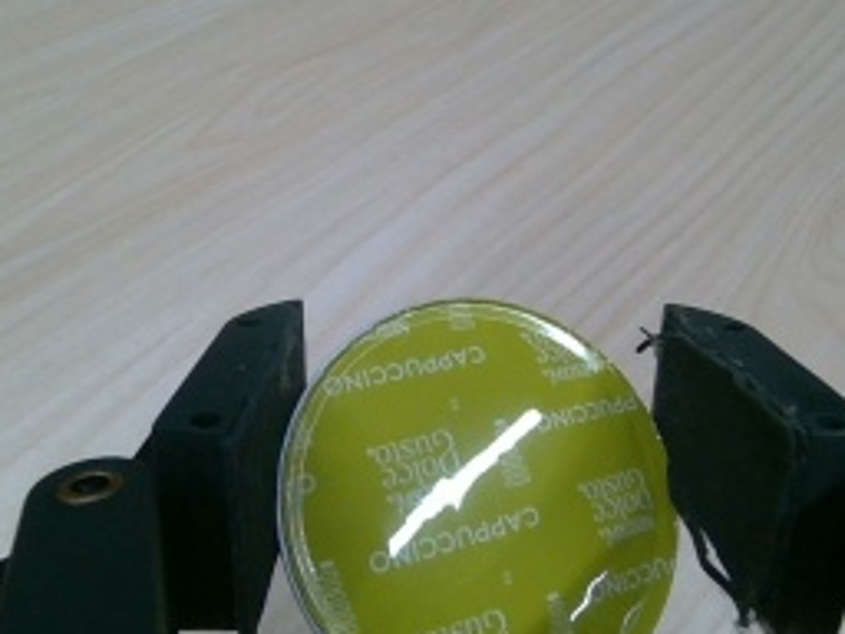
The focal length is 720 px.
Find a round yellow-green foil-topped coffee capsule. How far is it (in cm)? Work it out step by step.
Location: (476, 513)
Endpoints: (282, 510), (671, 510)
Size in pixels = 671 - 282 = 389 px
Real size ~ 4.3 cm
Depth = focal length * real size / size in pixels = 720 * 4.3 / 389 = 8.0 cm
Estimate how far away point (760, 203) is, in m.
0.252
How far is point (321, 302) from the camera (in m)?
0.212
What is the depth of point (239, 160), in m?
0.239
